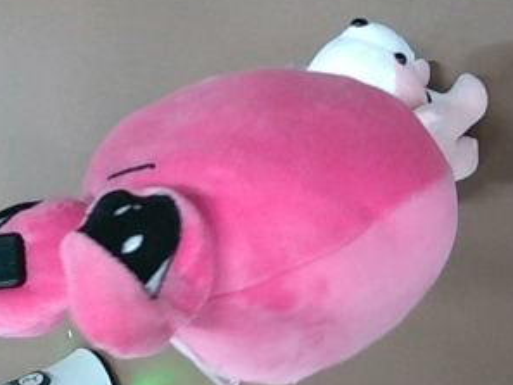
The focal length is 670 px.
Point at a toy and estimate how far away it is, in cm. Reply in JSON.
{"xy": [263, 223], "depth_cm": 23.2}
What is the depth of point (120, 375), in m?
1.10
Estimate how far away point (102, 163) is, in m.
0.27
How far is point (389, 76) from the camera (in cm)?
49.9
